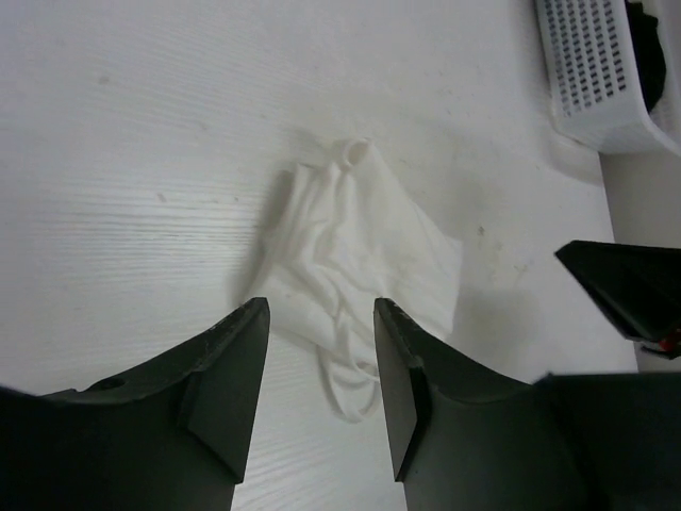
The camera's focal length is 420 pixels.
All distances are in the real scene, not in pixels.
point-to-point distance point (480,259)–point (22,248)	353 mm
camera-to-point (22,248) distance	179 mm
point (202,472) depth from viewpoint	80 mm
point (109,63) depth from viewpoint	213 mm
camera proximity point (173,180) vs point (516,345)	Point (173,180)
